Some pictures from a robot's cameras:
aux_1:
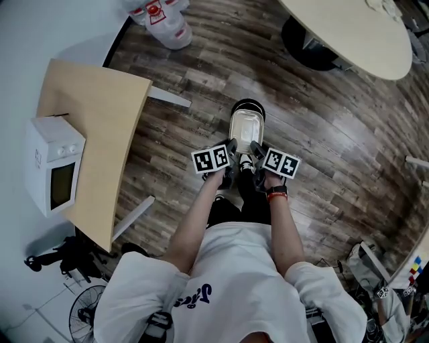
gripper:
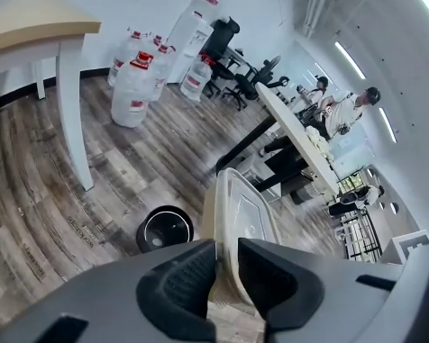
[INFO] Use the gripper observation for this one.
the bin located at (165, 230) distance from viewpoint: 2.5 ft
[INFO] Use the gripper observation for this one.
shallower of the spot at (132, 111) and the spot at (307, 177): The spot at (132, 111)
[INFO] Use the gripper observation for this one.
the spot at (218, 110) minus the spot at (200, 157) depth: 2.7 ft
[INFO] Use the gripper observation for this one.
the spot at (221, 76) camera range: 6.4 ft
